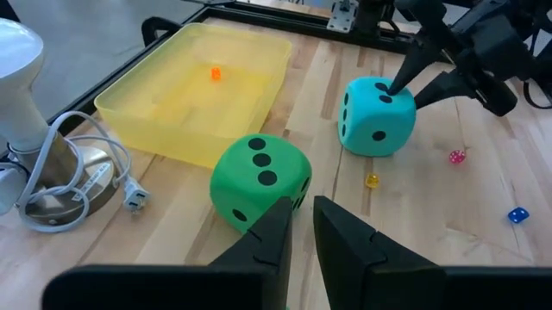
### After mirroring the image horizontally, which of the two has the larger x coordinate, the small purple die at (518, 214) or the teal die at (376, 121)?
the teal die

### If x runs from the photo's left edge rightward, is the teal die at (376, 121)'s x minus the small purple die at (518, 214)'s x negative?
yes

